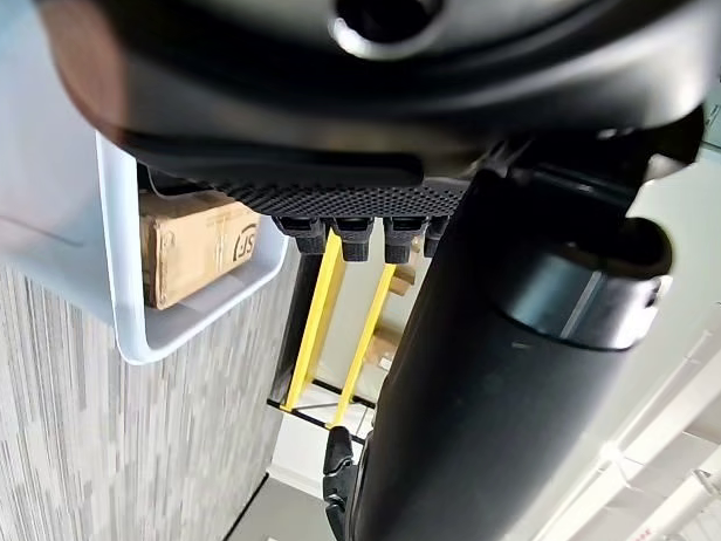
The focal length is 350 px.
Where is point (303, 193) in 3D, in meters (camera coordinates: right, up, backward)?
(-0.012, 0.017, -0.079)

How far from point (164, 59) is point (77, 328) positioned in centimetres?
108.2

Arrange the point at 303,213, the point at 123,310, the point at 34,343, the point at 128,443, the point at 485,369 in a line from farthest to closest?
the point at 128,443, the point at 34,343, the point at 123,310, the point at 303,213, the point at 485,369

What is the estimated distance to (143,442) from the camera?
4.308 ft

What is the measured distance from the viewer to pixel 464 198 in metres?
0.062

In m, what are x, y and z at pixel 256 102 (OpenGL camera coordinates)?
(-0.014, 0.022, -0.049)

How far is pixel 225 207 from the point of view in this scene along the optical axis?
0.590 metres

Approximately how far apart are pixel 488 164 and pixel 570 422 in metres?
0.048

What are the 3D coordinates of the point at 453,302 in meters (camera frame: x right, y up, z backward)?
(0.016, -0.006, -0.061)

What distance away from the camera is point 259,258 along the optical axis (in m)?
0.770

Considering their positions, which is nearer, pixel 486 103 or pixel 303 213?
pixel 486 103

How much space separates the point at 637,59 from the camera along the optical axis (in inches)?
1.45

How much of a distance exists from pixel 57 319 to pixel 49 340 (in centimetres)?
5.0

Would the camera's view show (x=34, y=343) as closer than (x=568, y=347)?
No

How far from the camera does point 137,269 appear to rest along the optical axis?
0.457m

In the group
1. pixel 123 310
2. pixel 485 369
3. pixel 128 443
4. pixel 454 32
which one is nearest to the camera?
pixel 454 32

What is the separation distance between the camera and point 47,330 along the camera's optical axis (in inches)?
32.18

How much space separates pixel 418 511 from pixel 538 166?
2.89 inches

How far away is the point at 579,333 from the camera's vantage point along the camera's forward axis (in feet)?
0.173

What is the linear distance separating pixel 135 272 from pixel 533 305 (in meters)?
0.505

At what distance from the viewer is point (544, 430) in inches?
2.43

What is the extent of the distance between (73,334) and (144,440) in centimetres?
63.7
